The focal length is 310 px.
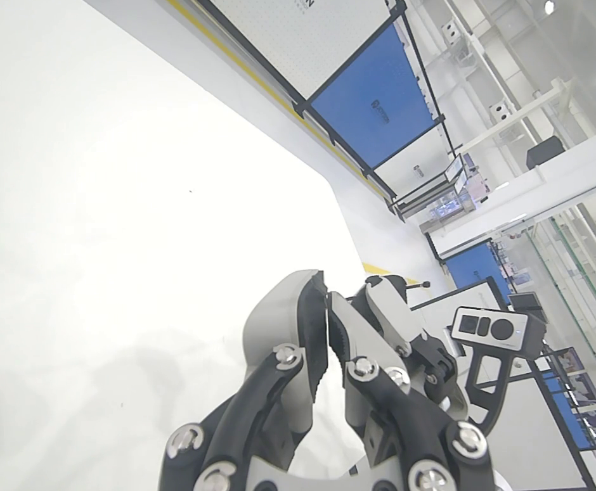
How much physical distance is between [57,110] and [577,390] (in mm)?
4718

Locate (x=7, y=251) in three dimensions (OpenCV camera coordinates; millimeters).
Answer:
(-188, 5, 203)

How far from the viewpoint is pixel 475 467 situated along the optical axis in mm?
56

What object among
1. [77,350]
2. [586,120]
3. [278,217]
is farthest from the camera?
[586,120]

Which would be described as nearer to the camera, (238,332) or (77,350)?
(77,350)

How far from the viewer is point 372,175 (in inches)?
132.91

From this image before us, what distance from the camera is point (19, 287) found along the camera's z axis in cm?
19.6

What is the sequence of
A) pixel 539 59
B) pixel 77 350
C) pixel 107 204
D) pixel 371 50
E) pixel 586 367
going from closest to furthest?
pixel 77 350 < pixel 107 204 < pixel 371 50 < pixel 586 367 < pixel 539 59

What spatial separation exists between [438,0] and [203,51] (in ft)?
14.603

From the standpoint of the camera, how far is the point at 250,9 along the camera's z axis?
198.2 cm

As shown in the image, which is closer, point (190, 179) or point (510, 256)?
point (190, 179)

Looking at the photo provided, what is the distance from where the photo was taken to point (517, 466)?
690mm

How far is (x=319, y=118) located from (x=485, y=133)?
8.387 ft

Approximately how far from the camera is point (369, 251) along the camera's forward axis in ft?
7.742

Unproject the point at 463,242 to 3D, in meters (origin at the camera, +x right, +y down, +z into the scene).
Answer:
(1.950, -0.034, 3.255)

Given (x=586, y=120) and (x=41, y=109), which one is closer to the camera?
(x=41, y=109)

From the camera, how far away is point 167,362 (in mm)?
234

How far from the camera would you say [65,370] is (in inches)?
7.37

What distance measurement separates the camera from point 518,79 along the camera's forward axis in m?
4.102

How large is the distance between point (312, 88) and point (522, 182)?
231.3 cm

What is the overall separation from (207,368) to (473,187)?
3.877 m

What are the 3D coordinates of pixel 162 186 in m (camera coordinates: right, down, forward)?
(-0.143, -0.060, 0.334)

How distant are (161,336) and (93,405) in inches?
2.66
